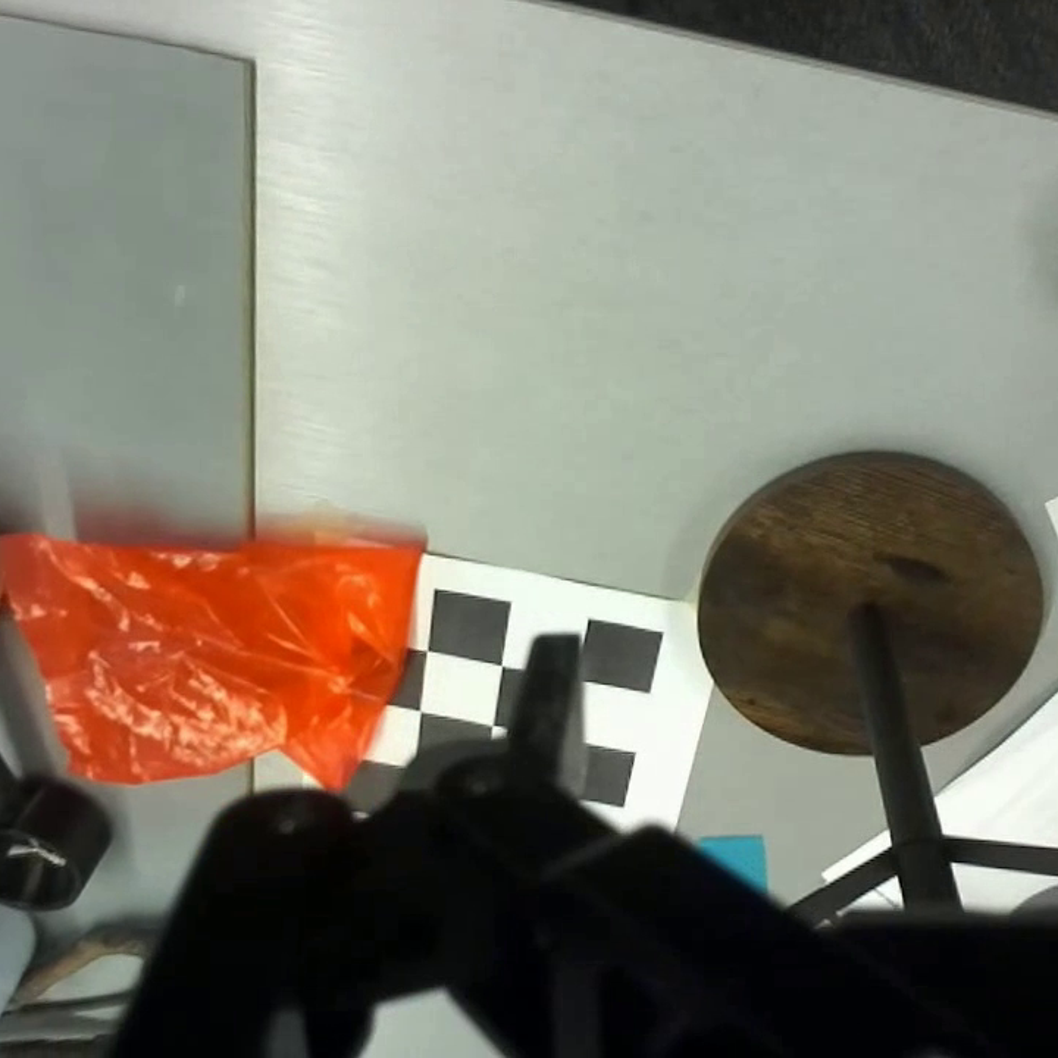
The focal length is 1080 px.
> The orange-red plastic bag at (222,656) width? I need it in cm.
About 18.3 cm.
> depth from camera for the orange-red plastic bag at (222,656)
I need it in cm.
55.7 cm or so.
